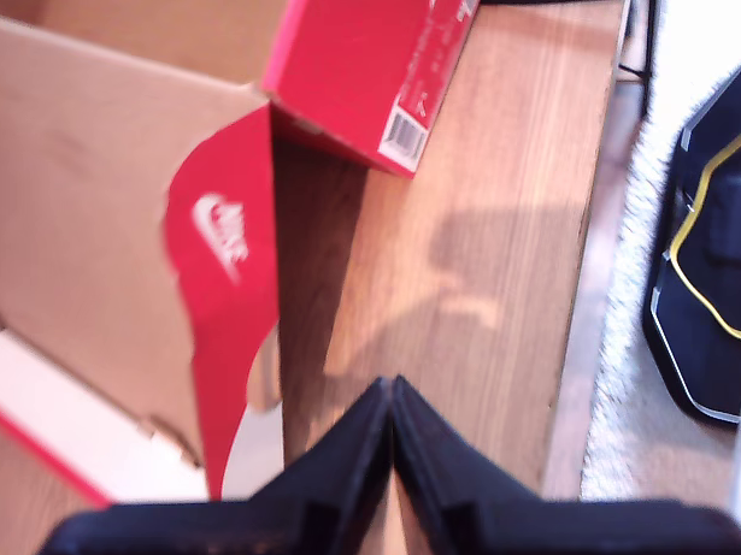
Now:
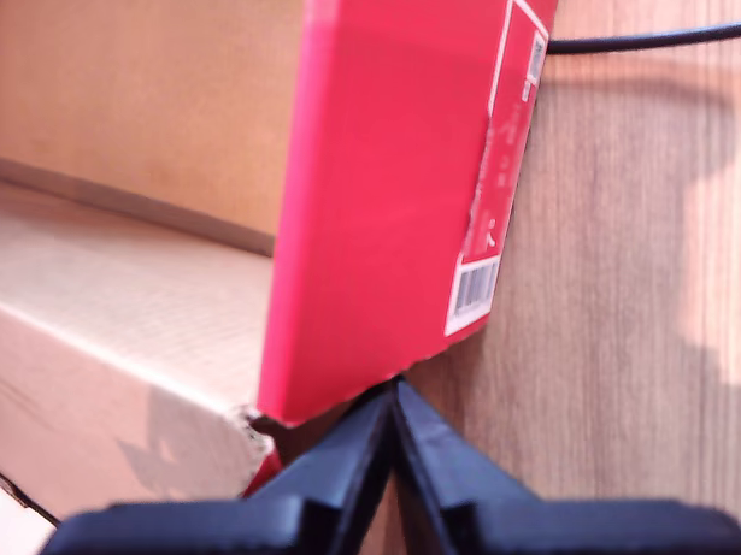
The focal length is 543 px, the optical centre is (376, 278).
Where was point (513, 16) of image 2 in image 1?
out of view
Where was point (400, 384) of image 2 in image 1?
on the gripper
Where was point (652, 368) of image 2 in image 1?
[487, 212]
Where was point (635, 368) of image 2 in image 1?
[477, 212]
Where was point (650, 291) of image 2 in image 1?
[494, 161]
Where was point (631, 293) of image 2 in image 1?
[483, 162]
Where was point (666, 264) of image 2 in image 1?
[507, 143]
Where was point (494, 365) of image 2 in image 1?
[389, 209]
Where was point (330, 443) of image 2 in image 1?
on the gripper
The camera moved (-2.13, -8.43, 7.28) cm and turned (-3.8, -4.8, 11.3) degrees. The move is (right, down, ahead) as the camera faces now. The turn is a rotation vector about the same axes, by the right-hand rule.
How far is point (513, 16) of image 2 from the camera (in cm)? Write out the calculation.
In image 1: out of view, so can't triangulate
Depth by eye ~ 13.5 cm
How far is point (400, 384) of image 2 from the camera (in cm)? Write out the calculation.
In image 1: it moves with the camera, so can't triangulate
Depth by eye ~ 12.4 cm
